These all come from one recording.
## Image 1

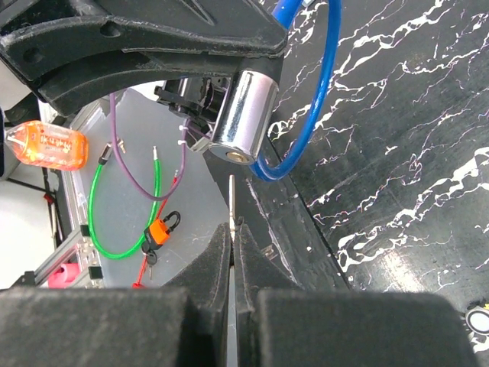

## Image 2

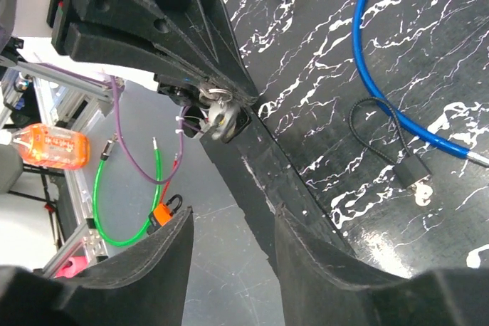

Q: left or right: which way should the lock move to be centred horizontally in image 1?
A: right
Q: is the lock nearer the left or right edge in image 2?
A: left
